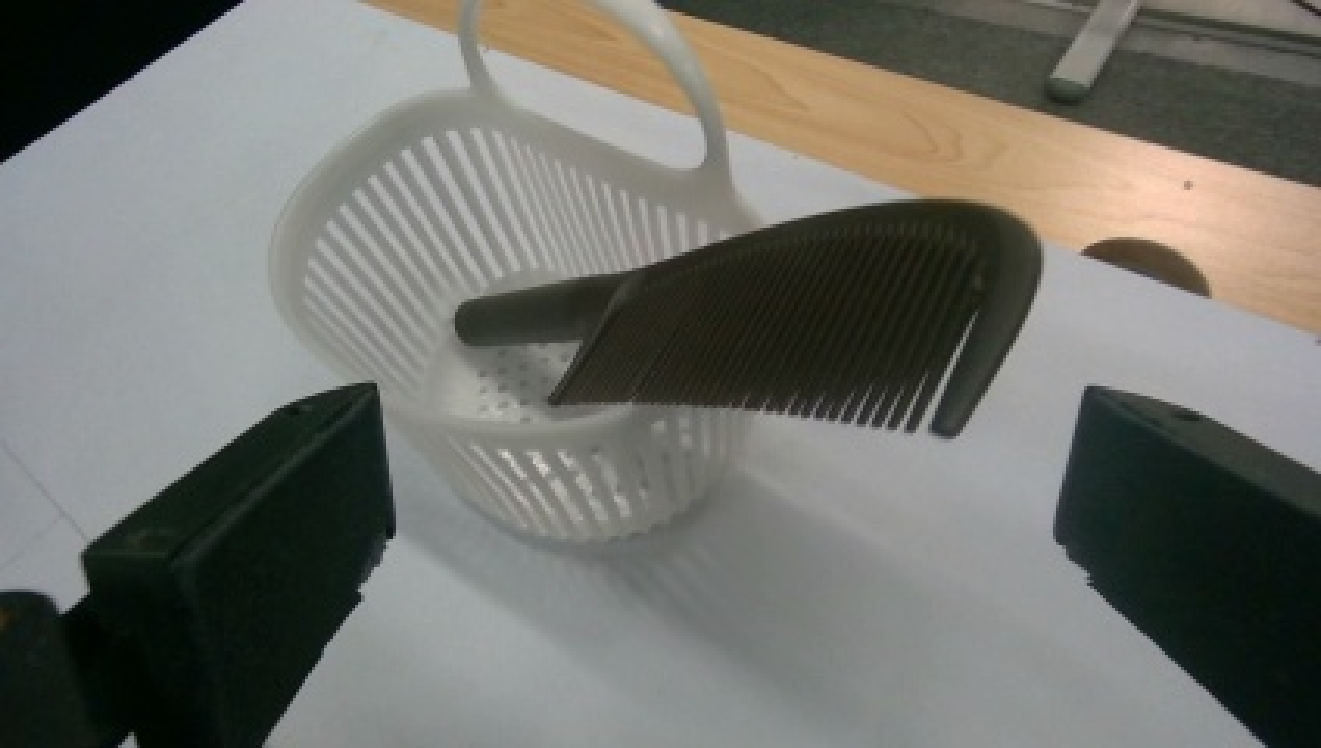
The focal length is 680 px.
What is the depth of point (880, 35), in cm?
138.3
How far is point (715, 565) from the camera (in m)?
0.22
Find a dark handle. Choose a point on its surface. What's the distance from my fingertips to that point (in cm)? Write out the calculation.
Where the fingertips would meet: at (712, 412), depth ~ 11.2 cm
Dark handle: at (553, 313), depth ~ 20.1 cm
Forward = object depth - fingertip depth = 20.1 - 11.2 = 8.9 cm
Right of the fingertips ~ -4.0 cm
Down from the fingertips ~ -2.4 cm
Distance = sqrt(forward**2 + right**2 + down**2) = sqrt(8.9**2 + (-4.0)**2 + (-2.4)**2) = 10.0 cm
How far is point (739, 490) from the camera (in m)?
0.23
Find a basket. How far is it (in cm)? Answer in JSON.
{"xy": [468, 201], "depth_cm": 24.1}
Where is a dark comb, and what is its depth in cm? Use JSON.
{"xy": [808, 319], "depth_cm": 11.9}
